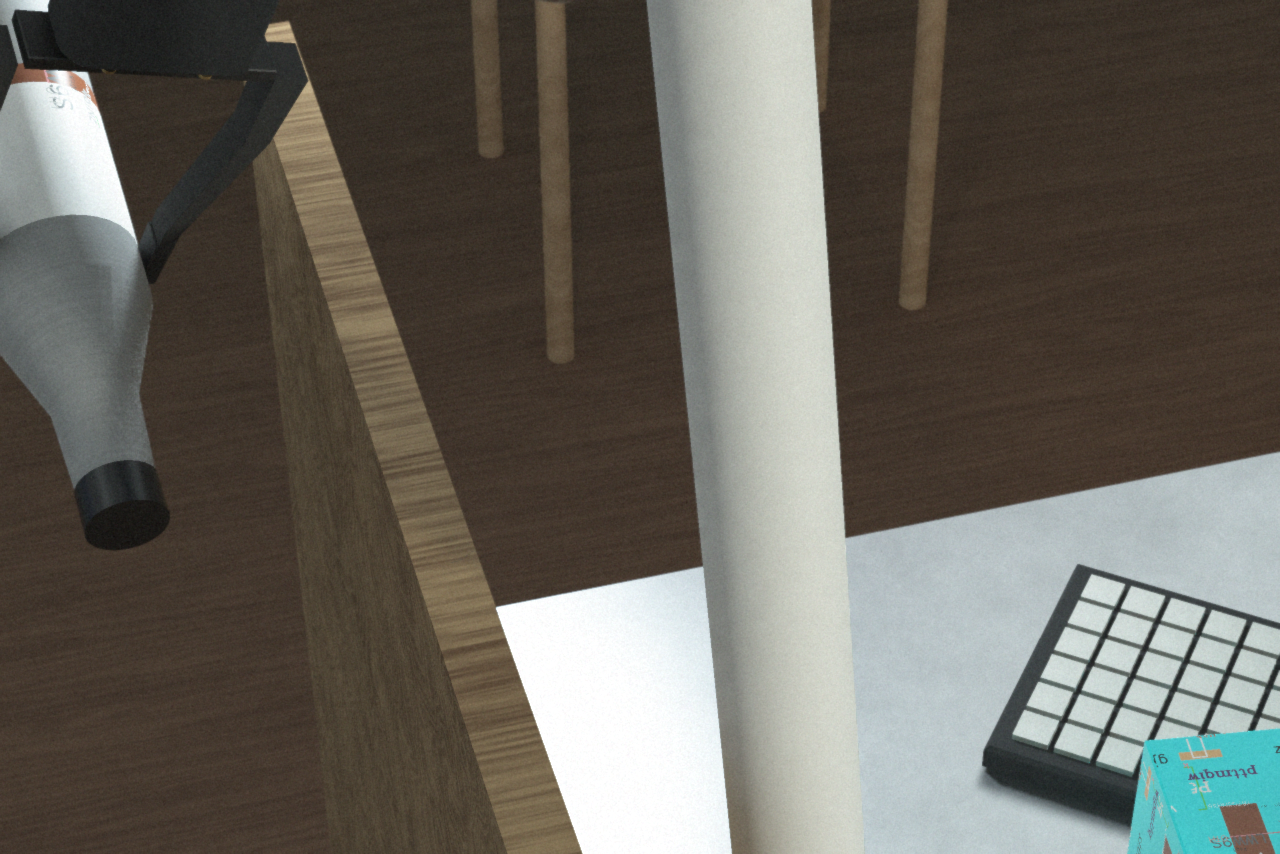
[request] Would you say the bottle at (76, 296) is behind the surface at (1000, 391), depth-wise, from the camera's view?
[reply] no
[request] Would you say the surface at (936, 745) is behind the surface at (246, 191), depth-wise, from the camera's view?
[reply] no
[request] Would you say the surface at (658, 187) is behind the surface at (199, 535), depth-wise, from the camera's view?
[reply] yes
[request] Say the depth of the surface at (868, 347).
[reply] 297cm
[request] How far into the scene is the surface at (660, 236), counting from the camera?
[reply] 312cm
